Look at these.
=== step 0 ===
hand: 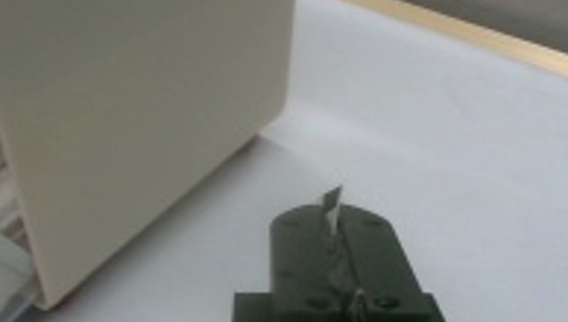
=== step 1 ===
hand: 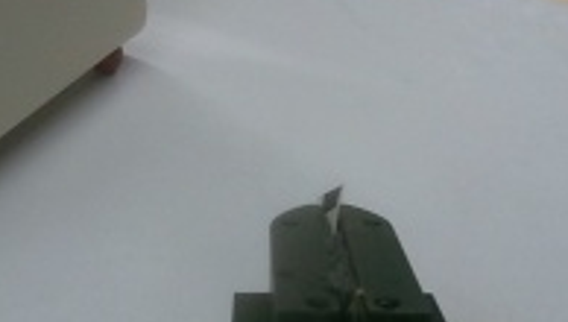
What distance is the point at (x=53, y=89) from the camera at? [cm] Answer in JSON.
{"value_cm": 24.8}
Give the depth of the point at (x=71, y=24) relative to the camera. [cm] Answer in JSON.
{"value_cm": 24.4}
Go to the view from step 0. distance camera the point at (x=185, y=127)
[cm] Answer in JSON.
{"value_cm": 24.6}
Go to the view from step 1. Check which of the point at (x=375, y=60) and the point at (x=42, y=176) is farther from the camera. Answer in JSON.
{"value": "point at (x=375, y=60)"}
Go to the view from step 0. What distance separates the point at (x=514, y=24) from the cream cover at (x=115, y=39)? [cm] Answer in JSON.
{"value_cm": 183.7}
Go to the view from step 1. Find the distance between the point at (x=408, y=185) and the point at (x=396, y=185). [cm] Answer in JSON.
{"value_cm": 0.5}
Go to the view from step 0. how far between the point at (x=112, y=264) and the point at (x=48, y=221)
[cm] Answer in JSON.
{"value_cm": 6.2}
